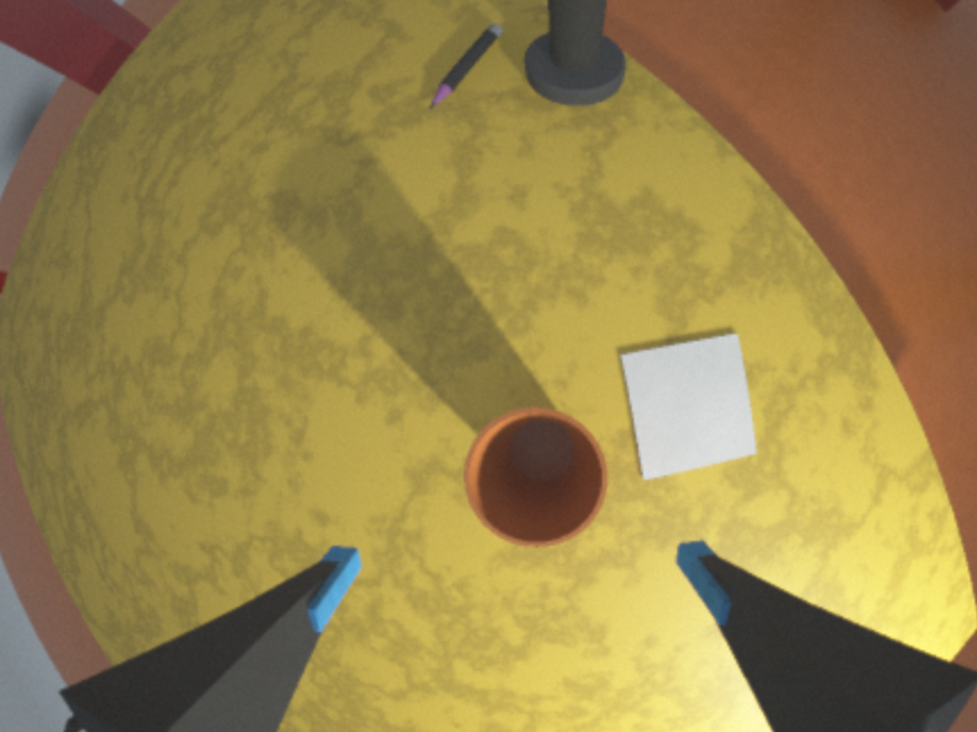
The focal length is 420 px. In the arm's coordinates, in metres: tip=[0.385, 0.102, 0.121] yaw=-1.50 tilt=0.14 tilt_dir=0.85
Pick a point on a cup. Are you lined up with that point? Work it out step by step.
Cup: pixel (535, 476)
Going straight down, the gripper lands at: (543, 452)
Gap right in the image: about -0.006 m
Gap up in the image: about -0.019 m
Image right, in the arm's axes = (cos(yaw), sin(yaw)) = (cos(-1.50), sin(-1.50)) = (0.071, -0.997)
Image up, in the arm's axes = (-sin(yaw), cos(yaw)) = (0.997, 0.071)
Move = gap right * image right + gap up * image up = -0.006 * (0.071, -0.997) + (-0.019) * (0.997, 0.071) = (-0.019, 0.005) m
Goal = tip + move = (0.385, 0.102) + (-0.019, 0.005) = (0.366, 0.107) m
Length of the move = sqrt((-0.019)^2 + 0.005^2) = 0.01965 m
Lined up (within 0.02 m)? 0.01965 < 0.02, so yes
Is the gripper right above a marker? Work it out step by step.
Marker: pixel (466, 62)
Going straight down, the gripper lands at: (543, 452)
Gap right in the image: about -0.065 m
Gap up in the image: about 0.345 m
Image right, in the arm's axes = (cos(yaw), sin(yaw)) = (cos(-1.50), sin(-1.50)) = (0.071, -0.997)
Image up, in the arm's axes = (-sin(yaw), cos(yaw)) = (0.997, 0.071)
Move = gap right * image right + gap up * image up = -0.065 * (0.071, -0.997) + 0.345 * (0.997, 0.071) = (0.339, 0.089) m
Goal = tip + move = (0.385, 0.102) + (0.339, 0.089) = (0.724, 0.191) m
Length of the move = sqrt(0.339^2 + 0.089^2) = 0.350 m
Lined up (within 0.02 m)? 0.350 >= 0.02, so no
